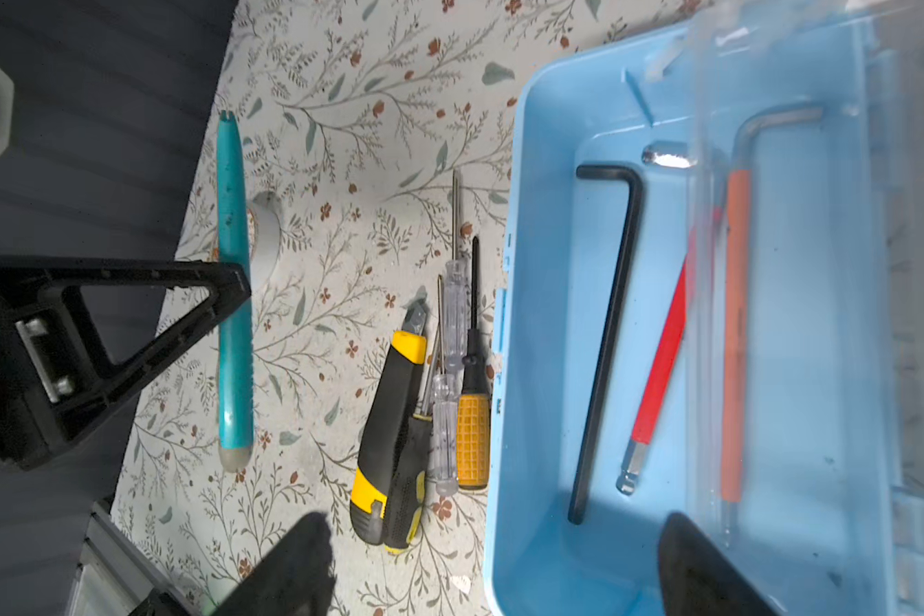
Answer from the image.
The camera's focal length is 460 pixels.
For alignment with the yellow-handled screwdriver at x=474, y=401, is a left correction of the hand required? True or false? True
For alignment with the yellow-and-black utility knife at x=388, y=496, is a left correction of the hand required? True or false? True
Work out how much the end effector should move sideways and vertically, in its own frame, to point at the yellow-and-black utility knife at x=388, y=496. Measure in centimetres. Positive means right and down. [-7.2, 18.7]
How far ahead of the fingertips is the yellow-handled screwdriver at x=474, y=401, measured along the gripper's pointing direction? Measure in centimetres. 17.6
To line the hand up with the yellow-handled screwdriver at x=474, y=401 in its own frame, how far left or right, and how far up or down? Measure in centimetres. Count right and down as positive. [-1.1, 11.9]
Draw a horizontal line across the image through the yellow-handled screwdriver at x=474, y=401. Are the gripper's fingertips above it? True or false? False
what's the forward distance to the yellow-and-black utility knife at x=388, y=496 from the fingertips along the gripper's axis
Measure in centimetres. 16.3
